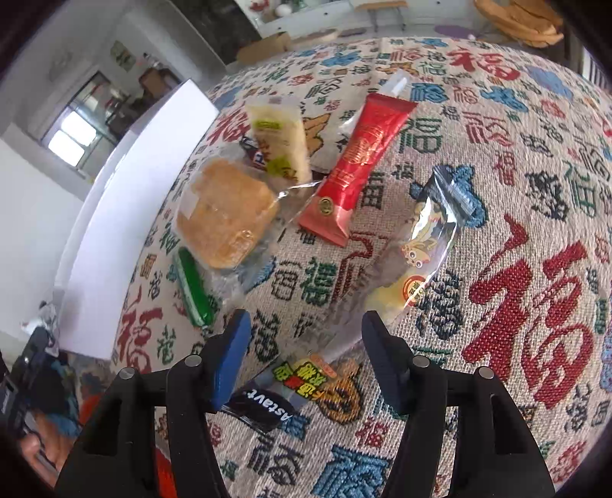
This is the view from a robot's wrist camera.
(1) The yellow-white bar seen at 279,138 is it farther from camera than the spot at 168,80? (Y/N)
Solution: N
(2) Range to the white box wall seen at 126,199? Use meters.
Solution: About 0.260 m from the camera.
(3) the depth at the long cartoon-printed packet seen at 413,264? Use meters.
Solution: Looks like 0.121 m.
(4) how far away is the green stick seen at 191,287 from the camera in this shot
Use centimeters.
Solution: Maybe 19.0 cm.
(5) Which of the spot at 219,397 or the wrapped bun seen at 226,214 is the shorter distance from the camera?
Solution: The spot at 219,397 sits closer.
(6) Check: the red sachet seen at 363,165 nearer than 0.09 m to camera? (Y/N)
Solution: N
